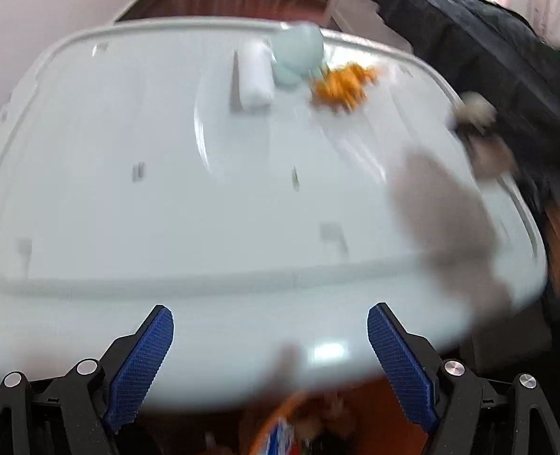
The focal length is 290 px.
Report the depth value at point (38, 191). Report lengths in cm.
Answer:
Depth: 16.8 cm.
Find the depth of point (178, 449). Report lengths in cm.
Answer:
It's 36.5 cm away.
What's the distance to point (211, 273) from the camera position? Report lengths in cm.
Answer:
Approximately 17.4 cm.
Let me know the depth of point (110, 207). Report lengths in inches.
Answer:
Roughly 7.0 in.
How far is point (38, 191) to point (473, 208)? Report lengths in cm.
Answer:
Roughly 41.5 cm in a straight line.
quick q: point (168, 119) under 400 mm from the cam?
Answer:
Yes.
